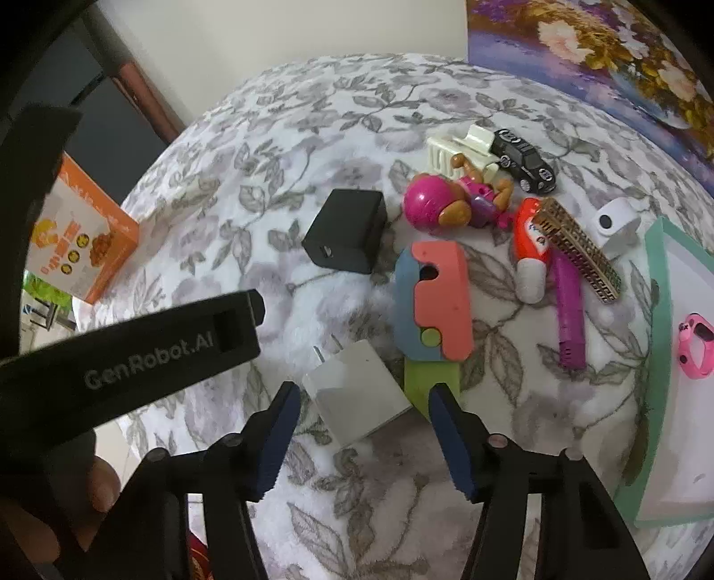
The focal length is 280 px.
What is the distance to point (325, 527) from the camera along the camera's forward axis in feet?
0.416

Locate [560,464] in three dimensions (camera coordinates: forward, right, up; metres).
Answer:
(0.061, 0.064, -0.048)

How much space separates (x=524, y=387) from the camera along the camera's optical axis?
0.133m

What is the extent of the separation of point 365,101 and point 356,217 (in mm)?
231

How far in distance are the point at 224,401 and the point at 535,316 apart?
0.697 feet

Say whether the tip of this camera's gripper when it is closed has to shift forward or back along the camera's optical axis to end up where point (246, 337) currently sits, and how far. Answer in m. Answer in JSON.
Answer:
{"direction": "back", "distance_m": 0.060}

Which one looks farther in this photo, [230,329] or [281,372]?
[281,372]

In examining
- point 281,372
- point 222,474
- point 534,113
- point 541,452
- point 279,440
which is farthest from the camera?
point 534,113

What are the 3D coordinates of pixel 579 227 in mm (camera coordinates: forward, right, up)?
(129, 140, 56)

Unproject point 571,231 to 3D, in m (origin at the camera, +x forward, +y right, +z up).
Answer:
(0.128, 0.130, 0.052)

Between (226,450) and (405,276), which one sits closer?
(226,450)

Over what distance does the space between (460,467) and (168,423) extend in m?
0.217

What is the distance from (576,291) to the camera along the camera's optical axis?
13.5 centimetres

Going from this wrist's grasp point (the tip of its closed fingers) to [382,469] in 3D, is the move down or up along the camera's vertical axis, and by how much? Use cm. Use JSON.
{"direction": "down", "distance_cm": 4.9}

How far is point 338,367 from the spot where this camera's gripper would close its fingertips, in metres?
0.017

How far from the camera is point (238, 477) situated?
64 millimetres

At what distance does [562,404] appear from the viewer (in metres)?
0.124

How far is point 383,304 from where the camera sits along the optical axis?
169 millimetres

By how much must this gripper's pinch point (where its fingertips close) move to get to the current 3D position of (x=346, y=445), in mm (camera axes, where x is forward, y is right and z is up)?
(-8, -8, -26)

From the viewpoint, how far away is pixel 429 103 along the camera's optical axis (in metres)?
0.242

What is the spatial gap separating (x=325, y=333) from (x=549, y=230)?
15.7cm

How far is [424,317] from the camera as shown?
141 mm

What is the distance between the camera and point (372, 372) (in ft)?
0.429

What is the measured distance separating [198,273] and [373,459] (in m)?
0.209

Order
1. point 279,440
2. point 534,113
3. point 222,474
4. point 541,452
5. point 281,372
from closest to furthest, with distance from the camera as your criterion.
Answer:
1. point 222,474
2. point 279,440
3. point 541,452
4. point 281,372
5. point 534,113

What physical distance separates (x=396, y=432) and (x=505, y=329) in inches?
3.41

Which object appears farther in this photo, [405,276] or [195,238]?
[195,238]
